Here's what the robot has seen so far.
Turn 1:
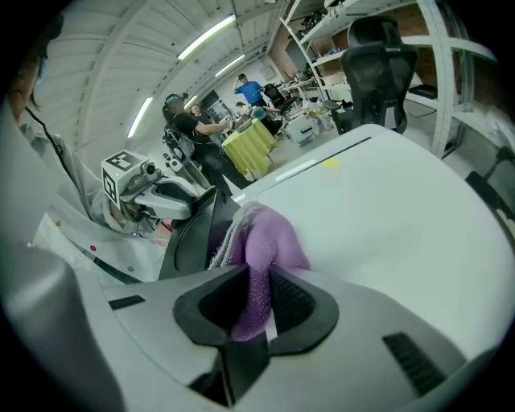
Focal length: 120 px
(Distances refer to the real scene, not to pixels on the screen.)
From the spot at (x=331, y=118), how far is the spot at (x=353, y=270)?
Straight line: 222.8 cm.
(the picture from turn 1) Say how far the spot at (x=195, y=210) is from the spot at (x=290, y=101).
Approximately 407.2 cm.
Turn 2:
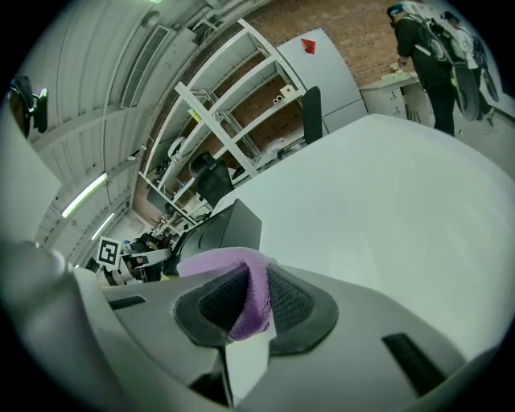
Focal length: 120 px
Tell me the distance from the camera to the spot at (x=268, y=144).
That's 183.4 cm.
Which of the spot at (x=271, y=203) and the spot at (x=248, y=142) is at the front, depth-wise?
The spot at (x=271, y=203), by the look of it.
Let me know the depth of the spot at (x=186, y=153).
Approximately 192.8 cm.
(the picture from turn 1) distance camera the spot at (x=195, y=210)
Its depth is about 17.9 cm.
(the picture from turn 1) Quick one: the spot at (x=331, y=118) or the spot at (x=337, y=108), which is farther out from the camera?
That's the spot at (x=331, y=118).
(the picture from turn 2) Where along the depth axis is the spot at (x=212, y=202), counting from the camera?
Somewhere near 122.4 cm.
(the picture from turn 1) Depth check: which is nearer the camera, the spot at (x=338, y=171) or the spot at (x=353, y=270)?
Closer: the spot at (x=353, y=270)
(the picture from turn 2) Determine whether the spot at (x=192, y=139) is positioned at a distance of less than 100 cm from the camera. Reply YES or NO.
NO.
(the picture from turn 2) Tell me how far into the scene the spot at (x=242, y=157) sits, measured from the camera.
That's 148.2 cm.
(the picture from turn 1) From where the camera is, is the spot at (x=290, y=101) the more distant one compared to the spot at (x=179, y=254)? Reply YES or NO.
YES.
